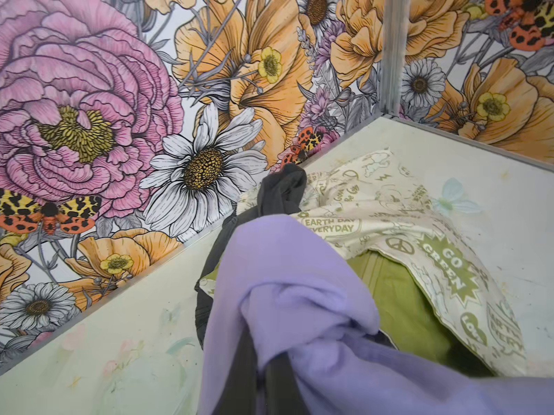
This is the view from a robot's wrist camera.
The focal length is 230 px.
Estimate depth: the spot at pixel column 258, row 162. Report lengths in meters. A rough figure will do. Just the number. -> 0.59
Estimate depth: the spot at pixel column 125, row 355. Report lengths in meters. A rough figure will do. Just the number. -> 0.42
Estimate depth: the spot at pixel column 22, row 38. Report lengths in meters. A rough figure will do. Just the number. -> 0.29
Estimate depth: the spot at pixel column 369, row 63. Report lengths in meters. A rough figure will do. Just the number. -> 0.63
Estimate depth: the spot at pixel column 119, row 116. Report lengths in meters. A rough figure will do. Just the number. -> 0.39
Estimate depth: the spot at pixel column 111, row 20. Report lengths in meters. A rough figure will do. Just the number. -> 0.33
